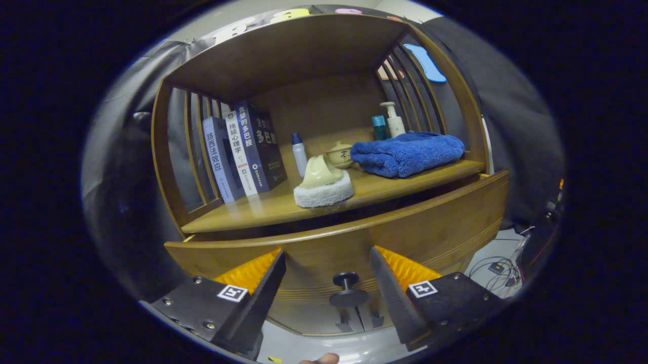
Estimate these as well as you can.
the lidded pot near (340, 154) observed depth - 394 mm
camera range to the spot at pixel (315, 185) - 191 mm
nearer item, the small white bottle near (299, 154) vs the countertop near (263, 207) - the countertop
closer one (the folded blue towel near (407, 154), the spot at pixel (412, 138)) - the folded blue towel near (407, 154)
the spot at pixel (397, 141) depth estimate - 226 mm
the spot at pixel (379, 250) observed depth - 132 mm
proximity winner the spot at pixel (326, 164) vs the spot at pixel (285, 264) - the spot at pixel (285, 264)
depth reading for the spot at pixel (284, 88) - 447 mm
